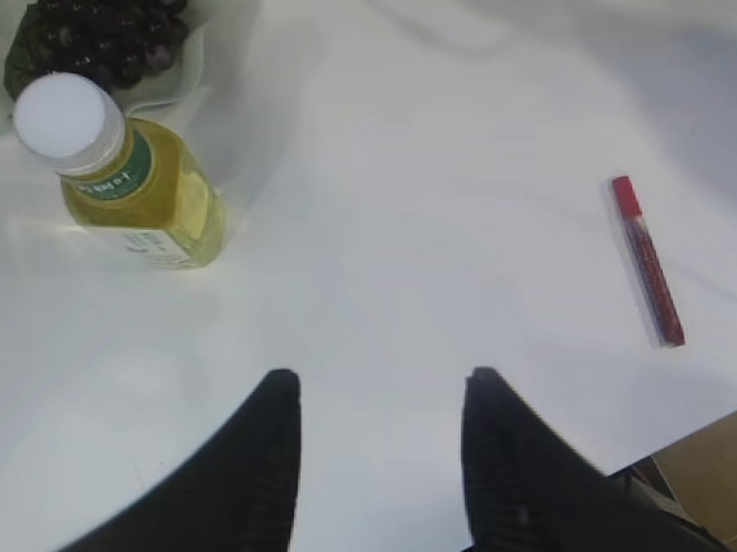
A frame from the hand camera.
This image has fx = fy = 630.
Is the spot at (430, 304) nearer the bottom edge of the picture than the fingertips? no
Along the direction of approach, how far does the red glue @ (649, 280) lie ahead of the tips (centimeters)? 32.7 centimeters
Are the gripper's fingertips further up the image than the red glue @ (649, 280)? no
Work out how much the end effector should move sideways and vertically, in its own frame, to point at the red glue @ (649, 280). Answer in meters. right 0.200 meters and down 0.118 meters
